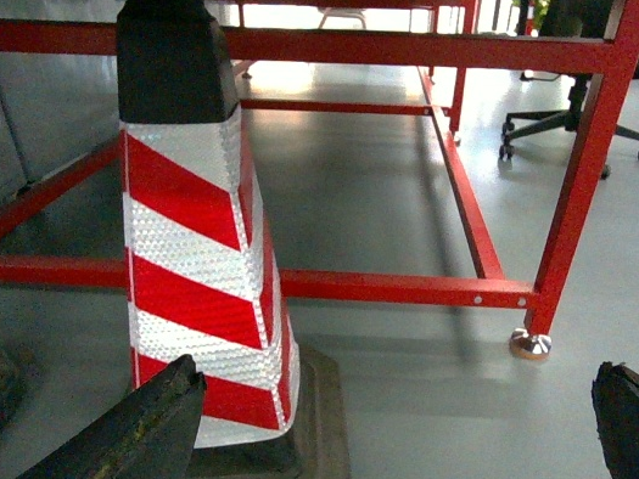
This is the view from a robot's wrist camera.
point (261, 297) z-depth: 57.8 centimetres.
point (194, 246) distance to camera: 53.7 centimetres.
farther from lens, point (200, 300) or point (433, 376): Point (433, 376).
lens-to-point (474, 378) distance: 86.3 centimetres.
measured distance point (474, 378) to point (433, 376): 7.3 centimetres.
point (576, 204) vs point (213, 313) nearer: Point (213, 313).
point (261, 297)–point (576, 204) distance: 53.0 centimetres.
